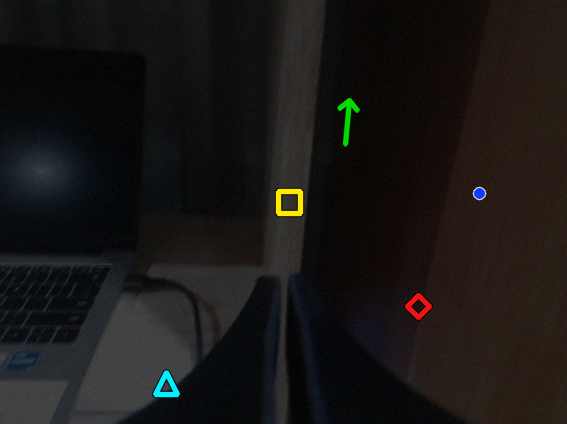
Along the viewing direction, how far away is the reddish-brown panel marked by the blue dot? 12.5in
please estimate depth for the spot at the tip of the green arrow 24.1in
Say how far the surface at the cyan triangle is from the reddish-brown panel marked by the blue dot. 10.6in
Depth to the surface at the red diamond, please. 14.8in
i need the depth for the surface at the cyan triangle 13.3in
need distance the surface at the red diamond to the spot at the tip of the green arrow 13.1in
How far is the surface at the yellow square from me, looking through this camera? 10.8in
